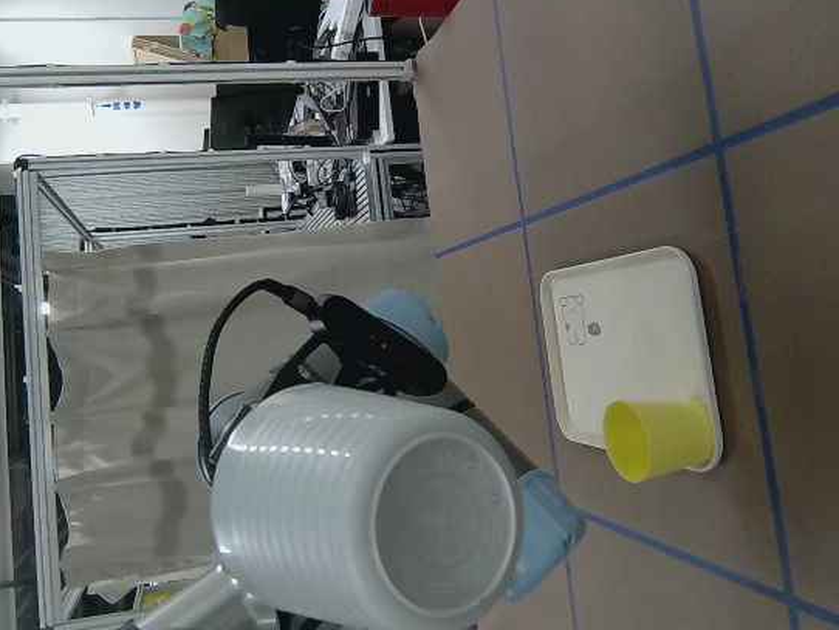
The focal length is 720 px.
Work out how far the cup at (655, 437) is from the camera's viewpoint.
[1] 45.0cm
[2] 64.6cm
[2]
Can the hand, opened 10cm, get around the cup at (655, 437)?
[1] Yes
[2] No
[1]
